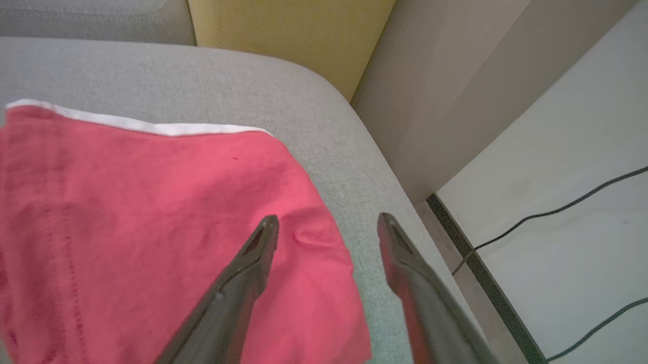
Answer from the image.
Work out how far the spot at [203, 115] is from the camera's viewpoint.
It's 0.219 metres away.
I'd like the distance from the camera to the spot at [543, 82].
Around 0.413 metres.
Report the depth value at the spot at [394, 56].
Roughly 0.446 metres from the viewpoint.
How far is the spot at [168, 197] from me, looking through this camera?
I'd estimate 0.157 metres.
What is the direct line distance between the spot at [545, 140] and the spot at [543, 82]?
They're about 0.140 metres apart.
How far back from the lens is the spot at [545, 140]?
It's roughly 0.498 metres from the lens.
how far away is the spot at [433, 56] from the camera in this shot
I'd say 0.386 metres.
